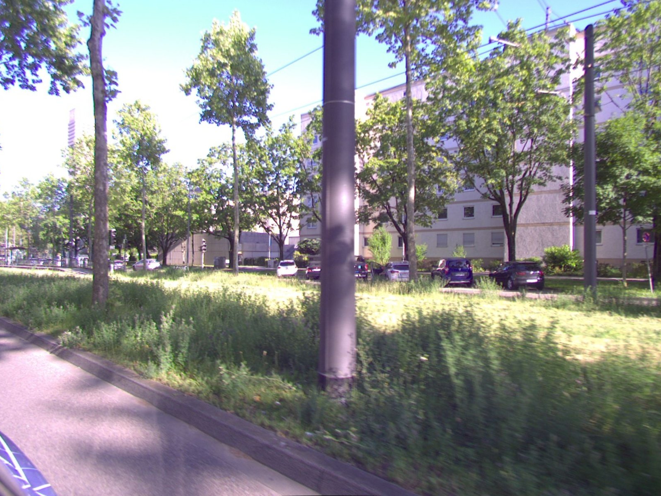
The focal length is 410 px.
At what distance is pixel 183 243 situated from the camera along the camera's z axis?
75081 mm

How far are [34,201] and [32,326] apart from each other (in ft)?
171

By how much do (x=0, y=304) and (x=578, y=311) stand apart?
48.4 feet

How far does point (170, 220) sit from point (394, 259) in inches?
1215

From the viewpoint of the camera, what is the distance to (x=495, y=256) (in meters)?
39.7

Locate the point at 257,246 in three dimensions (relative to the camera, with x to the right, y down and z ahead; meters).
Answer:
(-11.64, -0.26, 66.37)

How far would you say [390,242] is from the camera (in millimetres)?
44082

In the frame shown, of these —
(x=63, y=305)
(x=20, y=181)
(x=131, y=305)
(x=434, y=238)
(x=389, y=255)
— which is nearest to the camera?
(x=63, y=305)

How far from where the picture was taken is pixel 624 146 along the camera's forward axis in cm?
1767

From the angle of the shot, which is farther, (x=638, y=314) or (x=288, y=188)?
(x=288, y=188)

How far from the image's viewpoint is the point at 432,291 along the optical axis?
45.3 feet

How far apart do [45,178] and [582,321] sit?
57218mm

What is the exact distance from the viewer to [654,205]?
1915 centimetres

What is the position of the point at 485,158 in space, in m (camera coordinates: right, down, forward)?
(10.49, -5.88, 27.77)

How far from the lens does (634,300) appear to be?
408 inches

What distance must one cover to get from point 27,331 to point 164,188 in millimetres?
56262

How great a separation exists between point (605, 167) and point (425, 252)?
21695 millimetres

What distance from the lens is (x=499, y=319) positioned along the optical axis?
8942mm

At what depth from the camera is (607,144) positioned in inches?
748

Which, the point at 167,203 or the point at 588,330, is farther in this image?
the point at 167,203

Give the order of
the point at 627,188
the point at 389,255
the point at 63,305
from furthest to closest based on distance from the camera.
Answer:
the point at 389,255
the point at 627,188
the point at 63,305

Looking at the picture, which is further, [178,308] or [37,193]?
[37,193]

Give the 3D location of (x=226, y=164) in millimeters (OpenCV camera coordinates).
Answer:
(-13495, -10587, 53720)
